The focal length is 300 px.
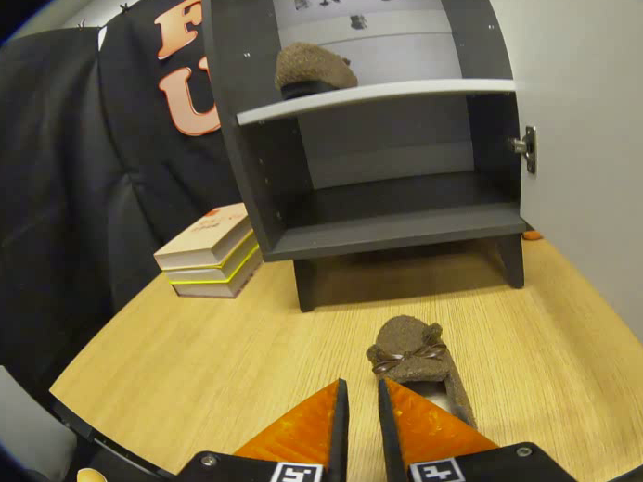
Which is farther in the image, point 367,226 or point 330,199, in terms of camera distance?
point 330,199

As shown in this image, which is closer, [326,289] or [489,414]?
[489,414]

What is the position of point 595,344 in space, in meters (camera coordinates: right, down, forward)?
(0.300, 0.128, 0.214)

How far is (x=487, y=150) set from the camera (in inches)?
16.47

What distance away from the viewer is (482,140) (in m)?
0.429

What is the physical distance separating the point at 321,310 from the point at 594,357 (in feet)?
1.209

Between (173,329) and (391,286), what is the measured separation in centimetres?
38.1

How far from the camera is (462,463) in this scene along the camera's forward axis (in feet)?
0.172

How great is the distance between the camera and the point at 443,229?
326 millimetres

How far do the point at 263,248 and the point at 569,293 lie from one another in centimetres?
41.3

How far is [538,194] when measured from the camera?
0.822ft

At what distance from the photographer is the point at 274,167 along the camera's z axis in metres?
0.409

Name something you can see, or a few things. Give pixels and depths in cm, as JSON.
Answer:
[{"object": "wooden table", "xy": [199, 367], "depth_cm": 36.3}, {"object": "dark grey shoe cabinet", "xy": [366, 99], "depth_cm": 27.3}, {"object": "fuzzy brown shoe", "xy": [414, 355], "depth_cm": 22.6}]

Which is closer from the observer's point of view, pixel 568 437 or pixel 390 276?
pixel 568 437

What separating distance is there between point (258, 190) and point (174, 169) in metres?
0.663

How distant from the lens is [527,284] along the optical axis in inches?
13.98

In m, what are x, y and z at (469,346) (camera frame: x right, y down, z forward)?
(0.162, 0.134, 0.290)

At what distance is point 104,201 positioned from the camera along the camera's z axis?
81.3cm
